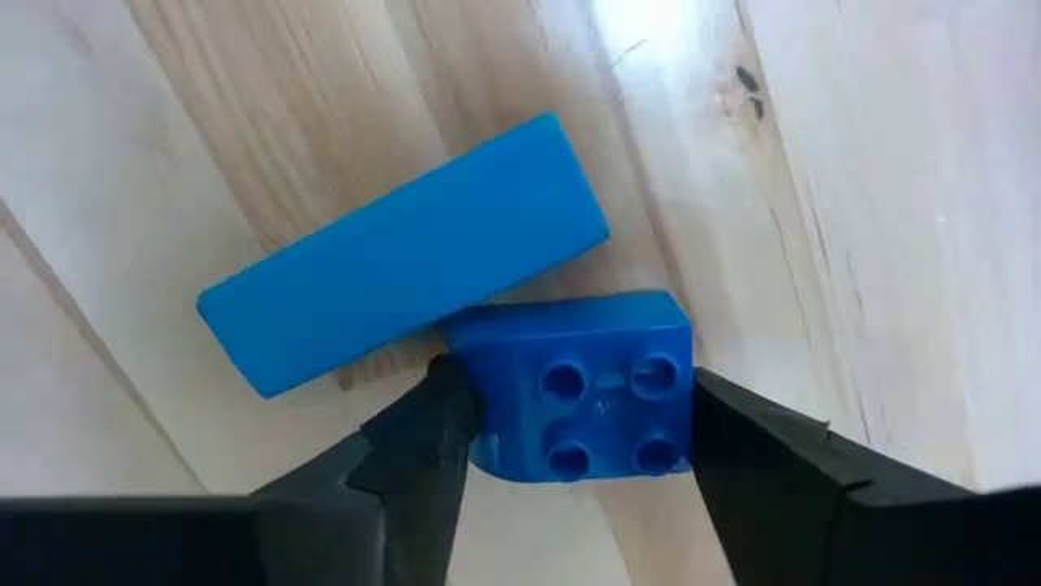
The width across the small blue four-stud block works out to 3.7 cm.
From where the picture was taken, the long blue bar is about 8.7 cm away.
